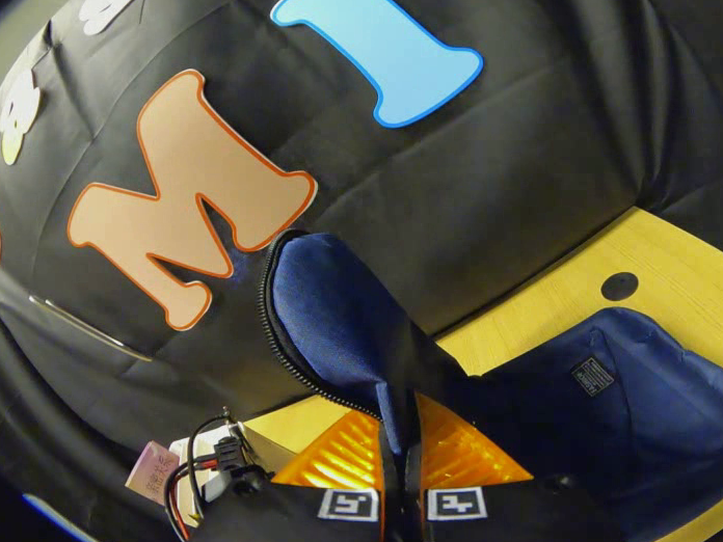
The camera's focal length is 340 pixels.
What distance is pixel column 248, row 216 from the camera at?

Roughly 15.6 in.

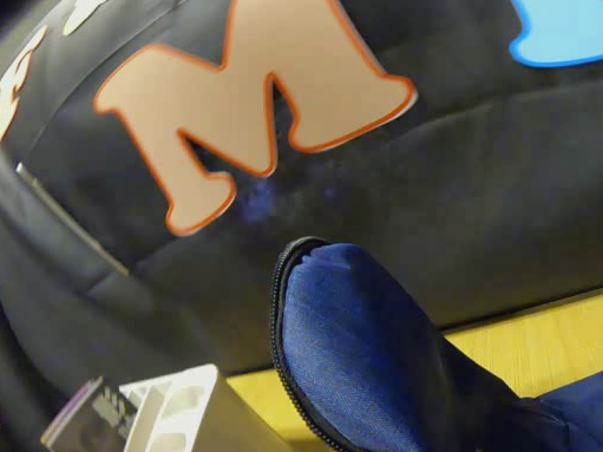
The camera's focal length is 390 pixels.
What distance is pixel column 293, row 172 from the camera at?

Roughly 16.3 in.

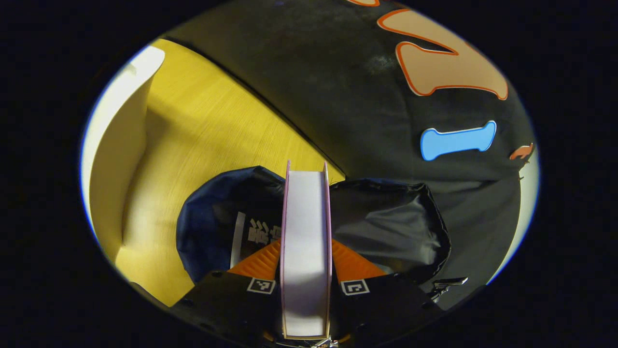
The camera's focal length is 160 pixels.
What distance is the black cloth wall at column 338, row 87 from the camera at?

Roughly 9.3 in.

